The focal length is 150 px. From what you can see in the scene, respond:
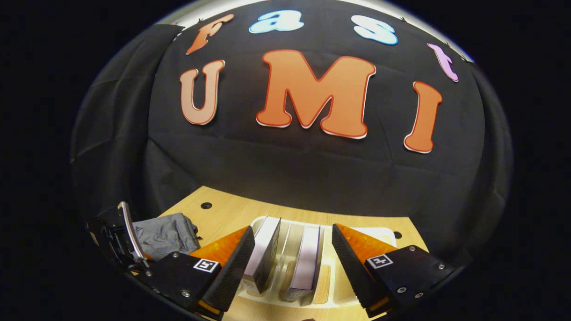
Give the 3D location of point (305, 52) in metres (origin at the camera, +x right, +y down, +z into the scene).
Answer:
(0.059, -0.386, 0.351)

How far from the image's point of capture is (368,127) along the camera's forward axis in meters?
0.401

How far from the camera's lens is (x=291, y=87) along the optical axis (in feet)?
1.314

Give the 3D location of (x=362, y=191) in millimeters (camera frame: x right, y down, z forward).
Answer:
(293, 133, 504)

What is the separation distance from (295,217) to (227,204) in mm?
295

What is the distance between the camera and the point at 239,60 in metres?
0.398

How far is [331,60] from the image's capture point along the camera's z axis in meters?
0.342

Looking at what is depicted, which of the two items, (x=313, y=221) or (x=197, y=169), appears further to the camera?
(x=197, y=169)

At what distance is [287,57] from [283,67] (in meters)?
0.046

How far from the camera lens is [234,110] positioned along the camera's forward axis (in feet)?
1.558

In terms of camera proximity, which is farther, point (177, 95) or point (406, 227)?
point (177, 95)

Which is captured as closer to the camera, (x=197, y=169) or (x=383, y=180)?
(x=383, y=180)

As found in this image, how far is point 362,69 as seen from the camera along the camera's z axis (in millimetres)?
330

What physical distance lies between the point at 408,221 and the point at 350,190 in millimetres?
377

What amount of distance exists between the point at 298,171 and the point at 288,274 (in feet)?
1.253

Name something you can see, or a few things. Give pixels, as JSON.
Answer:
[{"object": "bookshelf", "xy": [385, 235]}]

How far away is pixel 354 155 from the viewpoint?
0.451 meters

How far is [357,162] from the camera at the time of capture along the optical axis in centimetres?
45.8
